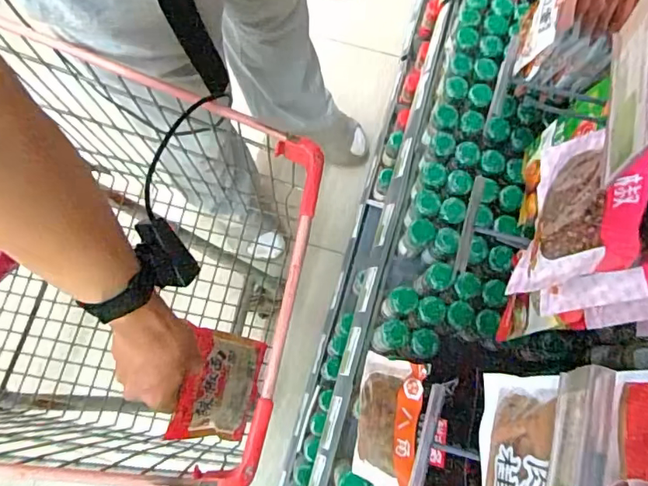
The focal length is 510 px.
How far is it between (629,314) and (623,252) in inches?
3.33

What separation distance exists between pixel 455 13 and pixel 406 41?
280 millimetres

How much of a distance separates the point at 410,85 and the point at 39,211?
2.851ft

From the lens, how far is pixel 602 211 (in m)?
0.348

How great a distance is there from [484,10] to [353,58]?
502 millimetres

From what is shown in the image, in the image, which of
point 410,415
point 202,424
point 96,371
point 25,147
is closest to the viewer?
point 25,147

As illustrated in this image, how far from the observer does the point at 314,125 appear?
1.160 metres

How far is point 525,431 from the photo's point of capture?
33.3cm

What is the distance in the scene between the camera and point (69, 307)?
74.6cm

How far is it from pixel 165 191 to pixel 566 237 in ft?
2.017

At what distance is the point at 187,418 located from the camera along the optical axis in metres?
0.580

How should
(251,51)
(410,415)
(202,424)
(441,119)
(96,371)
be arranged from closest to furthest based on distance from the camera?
1. (410,415)
2. (202,424)
3. (96,371)
4. (441,119)
5. (251,51)

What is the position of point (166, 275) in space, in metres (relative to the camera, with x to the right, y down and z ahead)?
(-0.145, 0.030, 0.466)

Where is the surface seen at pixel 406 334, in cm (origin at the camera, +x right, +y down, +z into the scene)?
(11.7, 13.0, 71.8)

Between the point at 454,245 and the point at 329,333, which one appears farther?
the point at 329,333

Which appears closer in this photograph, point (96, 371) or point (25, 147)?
point (25, 147)

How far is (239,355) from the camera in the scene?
2.130 feet

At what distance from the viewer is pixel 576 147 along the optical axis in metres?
0.429

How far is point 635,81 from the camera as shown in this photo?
25.1 centimetres

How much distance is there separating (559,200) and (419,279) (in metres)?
0.409

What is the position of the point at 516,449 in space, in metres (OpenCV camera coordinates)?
(0.125, 0.135, 0.330)

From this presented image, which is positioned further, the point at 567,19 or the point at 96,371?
the point at 96,371

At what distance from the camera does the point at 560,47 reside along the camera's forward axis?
656 mm
